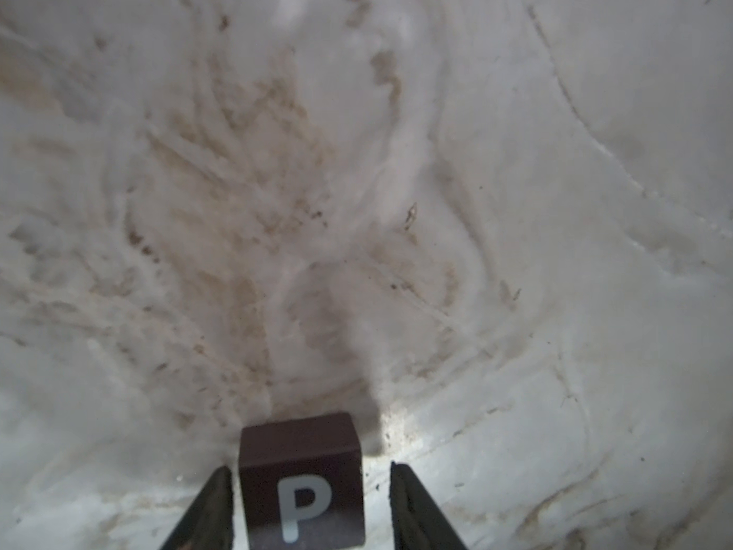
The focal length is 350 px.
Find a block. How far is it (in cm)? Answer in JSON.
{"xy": [299, 458], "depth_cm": 8.4}
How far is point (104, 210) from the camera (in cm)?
8.0
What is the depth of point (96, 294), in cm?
8.3
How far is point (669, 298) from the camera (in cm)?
10.4
